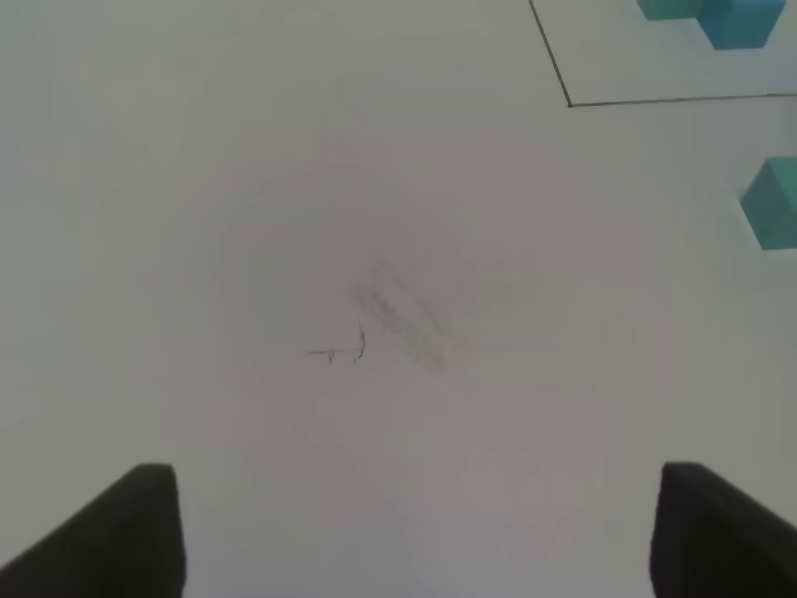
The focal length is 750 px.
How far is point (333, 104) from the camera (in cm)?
53.6
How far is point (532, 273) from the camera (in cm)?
46.4
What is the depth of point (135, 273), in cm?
44.1
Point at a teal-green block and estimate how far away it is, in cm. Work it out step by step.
Location: (775, 198)
Edges: (768, 160), (768, 249)
Size in pixels = 249 − 160 = 89 px
Real size ≈ 5.7 cm
Distance from the camera = focal length × real size / size in pixels = 750 × 5.7 / 89 = 48.0 cm
